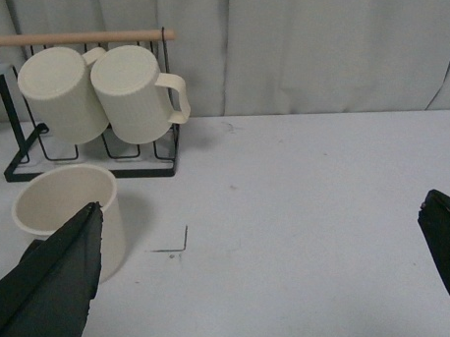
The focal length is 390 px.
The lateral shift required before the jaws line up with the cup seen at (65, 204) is 0.166 m left.
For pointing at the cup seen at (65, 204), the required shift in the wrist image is down.
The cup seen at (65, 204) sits 0.414 m from the camera.
